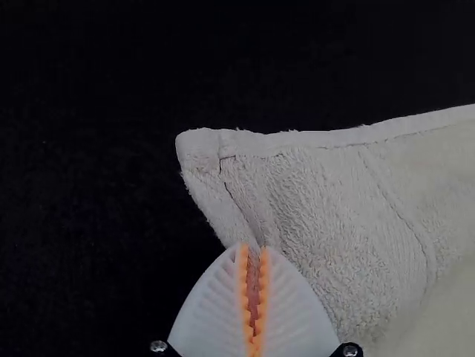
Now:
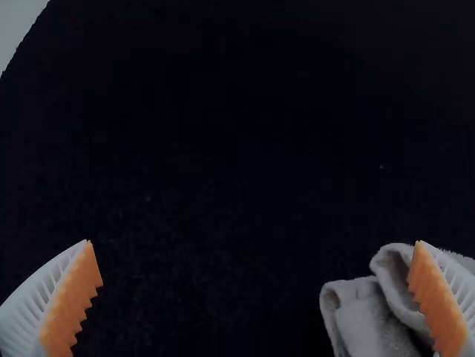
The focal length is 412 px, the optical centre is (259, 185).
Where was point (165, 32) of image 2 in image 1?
out of view
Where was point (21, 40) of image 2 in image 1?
out of view
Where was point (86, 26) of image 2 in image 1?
out of view
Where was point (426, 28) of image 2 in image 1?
out of view
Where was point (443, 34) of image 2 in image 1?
out of view
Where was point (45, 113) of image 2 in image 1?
out of view
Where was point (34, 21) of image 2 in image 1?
out of view
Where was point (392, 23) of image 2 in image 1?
out of view
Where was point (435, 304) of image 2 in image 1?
on the gripper
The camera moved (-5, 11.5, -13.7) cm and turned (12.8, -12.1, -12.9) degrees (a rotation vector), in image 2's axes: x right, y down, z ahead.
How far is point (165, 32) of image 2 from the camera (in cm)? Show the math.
In image 1: out of view, so can't triangulate
Depth ≈ 34.9 cm
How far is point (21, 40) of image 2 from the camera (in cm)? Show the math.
In image 1: out of view, so can't triangulate
Depth ≈ 30.8 cm
